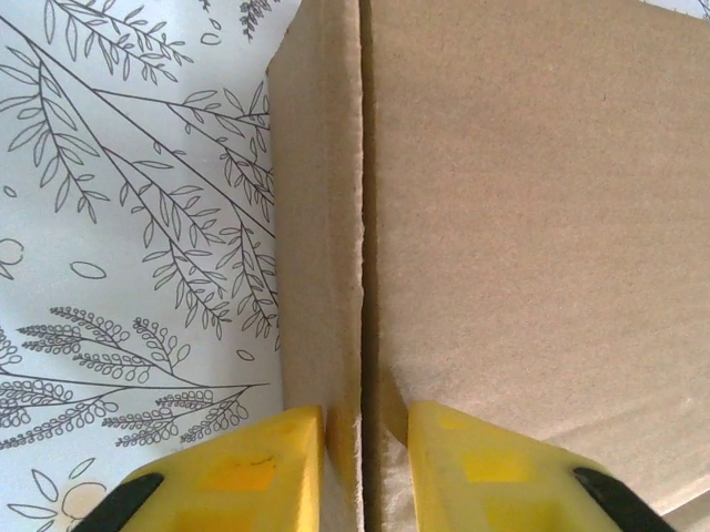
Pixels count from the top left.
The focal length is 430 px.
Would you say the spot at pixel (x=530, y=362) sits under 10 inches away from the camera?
Yes.

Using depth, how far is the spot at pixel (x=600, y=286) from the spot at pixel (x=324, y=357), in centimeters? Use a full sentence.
The distance of the spot at pixel (x=600, y=286) from the spot at pixel (x=324, y=357) is about 8.7 centimeters.

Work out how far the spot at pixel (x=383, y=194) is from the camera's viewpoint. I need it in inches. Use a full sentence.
From where the picture was taken, the spot at pixel (x=383, y=194) is about 3.4 inches away.

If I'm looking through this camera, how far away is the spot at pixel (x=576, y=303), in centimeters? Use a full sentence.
In camera coordinates, the spot at pixel (x=576, y=303) has a depth of 12.2 centimeters.

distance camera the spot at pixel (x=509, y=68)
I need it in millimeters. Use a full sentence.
The range from the camera to the spot at pixel (x=509, y=68) is 100 millimeters.

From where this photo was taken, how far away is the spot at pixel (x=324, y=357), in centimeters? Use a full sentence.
Measured from the camera, the spot at pixel (x=324, y=357) is 9.4 centimeters away.

